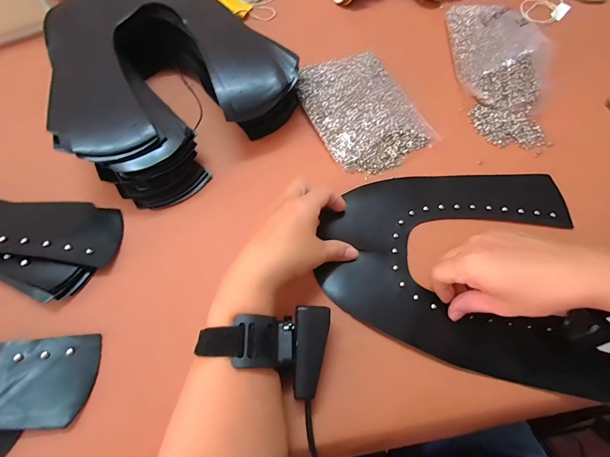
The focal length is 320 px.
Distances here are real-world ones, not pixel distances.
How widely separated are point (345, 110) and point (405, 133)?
8.2 centimetres

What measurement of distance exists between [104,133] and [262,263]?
0.209 m

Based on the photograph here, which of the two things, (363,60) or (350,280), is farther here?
(363,60)

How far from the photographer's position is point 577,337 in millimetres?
267

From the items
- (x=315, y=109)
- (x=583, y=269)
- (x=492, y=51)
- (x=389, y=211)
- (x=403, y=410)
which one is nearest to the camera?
(x=583, y=269)

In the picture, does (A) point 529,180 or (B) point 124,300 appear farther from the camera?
(A) point 529,180

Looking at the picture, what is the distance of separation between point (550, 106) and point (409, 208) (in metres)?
0.399

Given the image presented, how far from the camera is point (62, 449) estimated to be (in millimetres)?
259

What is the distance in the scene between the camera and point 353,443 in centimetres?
27.4

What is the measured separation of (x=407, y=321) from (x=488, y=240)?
10.4 cm

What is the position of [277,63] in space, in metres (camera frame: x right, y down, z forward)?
(-0.032, -0.189, 0.366)

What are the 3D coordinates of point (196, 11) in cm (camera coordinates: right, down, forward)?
(-13.4, -27.0, 39.5)

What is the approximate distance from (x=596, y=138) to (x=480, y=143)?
0.273 m

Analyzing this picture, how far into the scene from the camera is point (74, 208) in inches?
13.70

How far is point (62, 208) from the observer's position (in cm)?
34.6

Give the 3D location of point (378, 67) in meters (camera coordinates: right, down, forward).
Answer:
(0.101, -0.221, 0.435)

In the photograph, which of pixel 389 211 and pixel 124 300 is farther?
pixel 389 211

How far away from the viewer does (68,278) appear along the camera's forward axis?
0.308 meters

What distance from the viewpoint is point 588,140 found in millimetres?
531

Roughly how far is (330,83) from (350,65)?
0.045 meters

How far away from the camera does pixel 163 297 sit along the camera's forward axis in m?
0.298

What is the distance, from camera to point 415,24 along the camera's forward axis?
519 mm

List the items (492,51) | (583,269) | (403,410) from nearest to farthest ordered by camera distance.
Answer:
(583,269) < (403,410) < (492,51)
